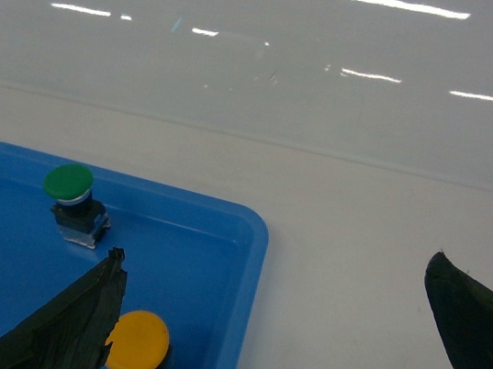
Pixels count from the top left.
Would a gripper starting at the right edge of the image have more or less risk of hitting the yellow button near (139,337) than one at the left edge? less
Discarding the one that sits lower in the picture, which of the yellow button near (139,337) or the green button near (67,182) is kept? the green button
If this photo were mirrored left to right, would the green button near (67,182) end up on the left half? no
